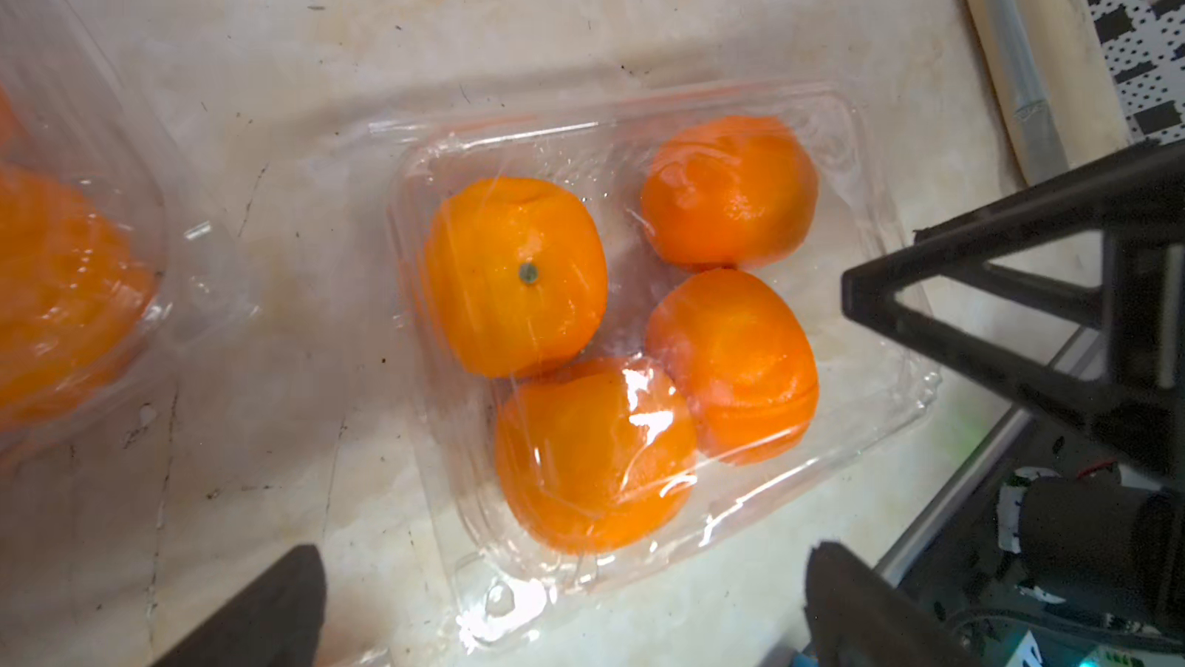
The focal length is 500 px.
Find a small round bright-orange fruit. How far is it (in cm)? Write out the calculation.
Location: (730, 186)
Opposite edges: (640, 197), (817, 187)
Size in pixels = √((817 − 640)² + (197 − 187)²) = 177 px
True size ≈ 7.6 cm
Distance = focal length × true size ÷ size in pixels = 500 × 7.6 ÷ 177 = 21.5 cm
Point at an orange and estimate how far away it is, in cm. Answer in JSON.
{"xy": [725, 337], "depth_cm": 18.9}
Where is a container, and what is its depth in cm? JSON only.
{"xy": [587, 149], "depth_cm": 25.4}
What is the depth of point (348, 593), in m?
0.191
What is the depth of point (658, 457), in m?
0.180
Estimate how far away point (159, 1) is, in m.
0.201
